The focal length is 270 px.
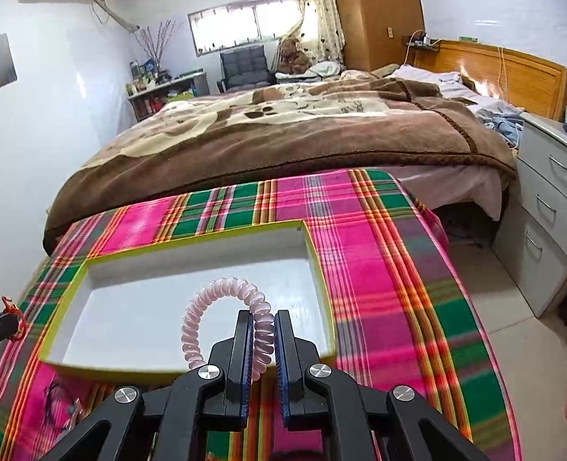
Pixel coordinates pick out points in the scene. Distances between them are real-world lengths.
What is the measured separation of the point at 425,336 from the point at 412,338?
12 millimetres

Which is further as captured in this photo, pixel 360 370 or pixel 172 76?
pixel 172 76

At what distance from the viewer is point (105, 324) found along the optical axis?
0.757 ft

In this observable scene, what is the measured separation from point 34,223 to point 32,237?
9.5 centimetres

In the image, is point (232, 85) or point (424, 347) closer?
point (424, 347)

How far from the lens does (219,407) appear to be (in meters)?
0.060

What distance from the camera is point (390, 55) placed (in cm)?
171.0

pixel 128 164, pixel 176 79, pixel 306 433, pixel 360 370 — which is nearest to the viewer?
pixel 306 433

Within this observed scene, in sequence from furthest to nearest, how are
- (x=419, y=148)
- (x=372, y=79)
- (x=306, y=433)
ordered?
1. (x=372, y=79)
2. (x=419, y=148)
3. (x=306, y=433)

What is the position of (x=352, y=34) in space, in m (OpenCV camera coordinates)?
(0.661, -1.782, 1.922)

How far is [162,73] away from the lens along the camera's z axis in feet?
7.424

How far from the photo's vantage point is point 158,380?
6.56 inches

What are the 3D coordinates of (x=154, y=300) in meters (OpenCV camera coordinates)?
(-0.135, 0.073, 0.253)

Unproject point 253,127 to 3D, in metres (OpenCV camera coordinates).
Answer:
(-0.095, -0.350, 0.865)

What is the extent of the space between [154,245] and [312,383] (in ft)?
0.865

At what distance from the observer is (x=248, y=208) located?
1.212 ft

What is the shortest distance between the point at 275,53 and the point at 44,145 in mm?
2267

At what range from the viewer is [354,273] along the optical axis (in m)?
0.253

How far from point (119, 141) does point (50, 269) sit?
2.776 ft

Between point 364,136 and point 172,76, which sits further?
point 172,76

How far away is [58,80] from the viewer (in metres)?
1.213

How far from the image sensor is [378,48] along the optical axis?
1695mm

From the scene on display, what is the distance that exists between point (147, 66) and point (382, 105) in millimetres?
2601
